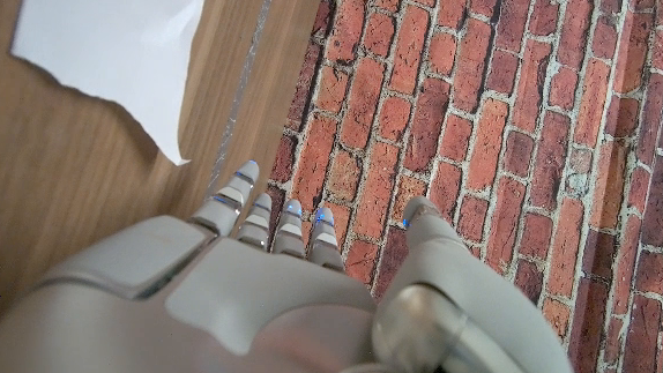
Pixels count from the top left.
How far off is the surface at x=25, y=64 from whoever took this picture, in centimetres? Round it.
Approximately 8 centimetres
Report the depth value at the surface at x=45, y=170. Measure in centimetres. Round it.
Approximately 9 centimetres
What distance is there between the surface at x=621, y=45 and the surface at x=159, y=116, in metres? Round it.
Approximately 0.88 metres
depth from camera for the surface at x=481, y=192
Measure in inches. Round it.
Approximately 21 inches
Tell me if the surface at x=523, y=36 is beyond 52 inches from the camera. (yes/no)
No
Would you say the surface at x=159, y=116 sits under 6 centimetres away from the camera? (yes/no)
No
